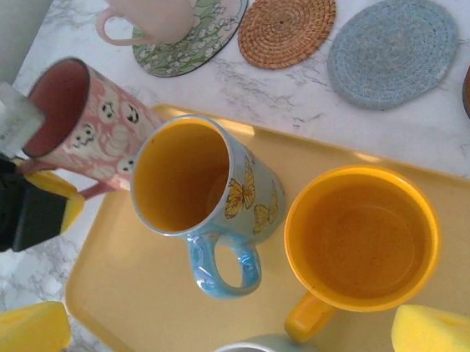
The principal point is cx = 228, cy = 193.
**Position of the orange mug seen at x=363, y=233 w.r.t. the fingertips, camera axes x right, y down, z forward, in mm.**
(107, -5, 168)

